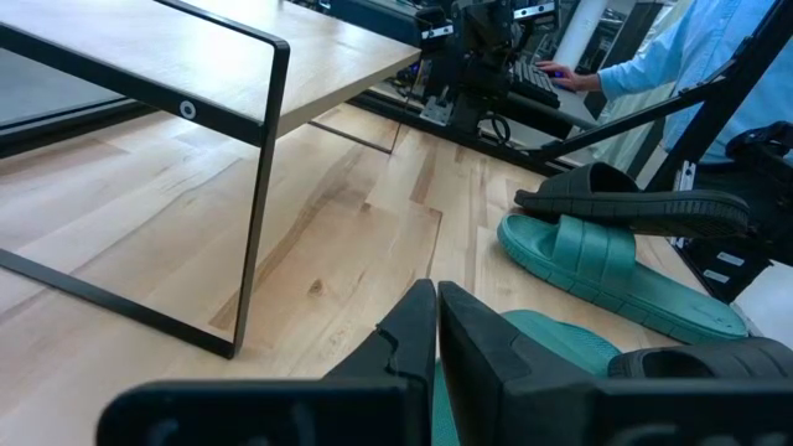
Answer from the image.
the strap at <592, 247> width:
8.3 cm.
